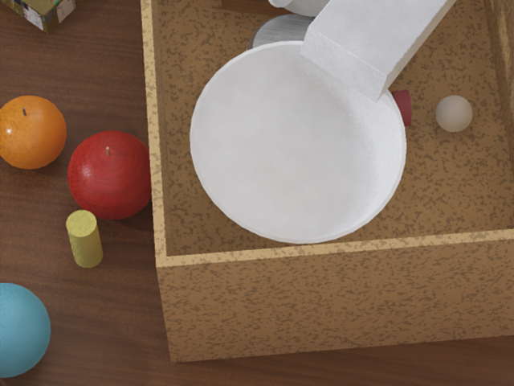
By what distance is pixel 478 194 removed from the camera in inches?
58.62

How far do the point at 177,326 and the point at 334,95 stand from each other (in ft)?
0.720

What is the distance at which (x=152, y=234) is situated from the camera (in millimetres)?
1481

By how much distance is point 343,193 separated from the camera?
4.553 feet

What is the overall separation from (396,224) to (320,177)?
11.3 cm

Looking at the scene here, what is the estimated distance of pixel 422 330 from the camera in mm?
1409

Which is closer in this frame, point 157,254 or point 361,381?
point 157,254

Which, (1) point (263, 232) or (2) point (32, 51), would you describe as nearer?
(1) point (263, 232)

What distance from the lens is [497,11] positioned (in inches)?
59.39

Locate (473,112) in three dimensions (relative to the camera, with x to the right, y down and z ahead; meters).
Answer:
(0.183, -0.068, 1.527)

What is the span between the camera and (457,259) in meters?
1.304

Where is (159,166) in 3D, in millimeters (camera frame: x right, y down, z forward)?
(-71, -20, 1316)

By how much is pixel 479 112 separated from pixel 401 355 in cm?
23.4

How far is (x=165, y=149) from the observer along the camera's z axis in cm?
147.3

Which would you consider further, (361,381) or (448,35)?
(448,35)

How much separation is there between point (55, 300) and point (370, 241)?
302mm

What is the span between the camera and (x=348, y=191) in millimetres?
1387
